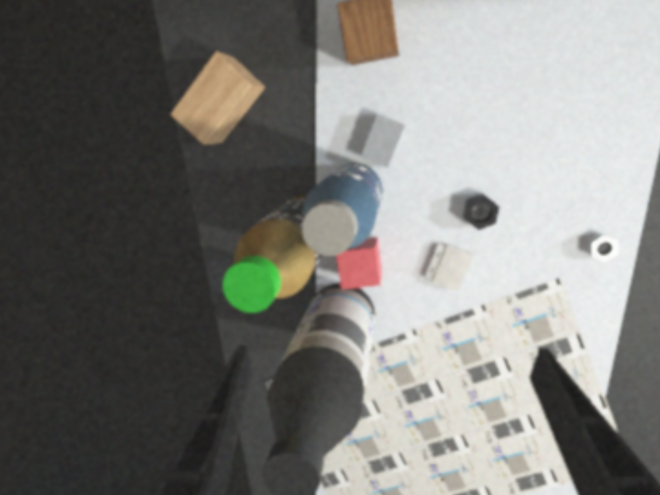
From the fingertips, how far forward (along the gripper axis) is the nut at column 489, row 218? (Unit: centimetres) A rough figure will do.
about 22 centimetres
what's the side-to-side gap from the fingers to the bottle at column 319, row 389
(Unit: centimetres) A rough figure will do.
left: 3 centimetres
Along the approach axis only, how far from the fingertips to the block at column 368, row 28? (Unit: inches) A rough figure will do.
about 9 inches
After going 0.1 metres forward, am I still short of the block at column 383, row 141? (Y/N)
Y
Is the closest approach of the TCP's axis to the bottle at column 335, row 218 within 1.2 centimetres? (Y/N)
N
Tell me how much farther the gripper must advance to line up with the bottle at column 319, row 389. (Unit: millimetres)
about 70 millimetres
